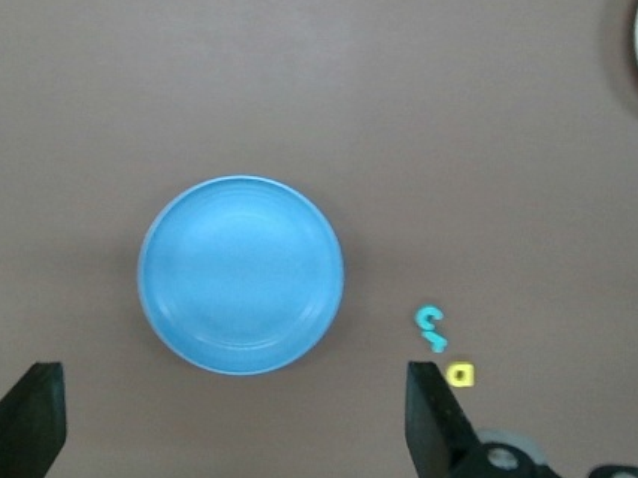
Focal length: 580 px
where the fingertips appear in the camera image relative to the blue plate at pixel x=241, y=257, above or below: below
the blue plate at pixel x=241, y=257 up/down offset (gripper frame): down 0.078 m
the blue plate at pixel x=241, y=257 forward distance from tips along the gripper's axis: 0.417 m
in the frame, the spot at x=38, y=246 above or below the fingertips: above
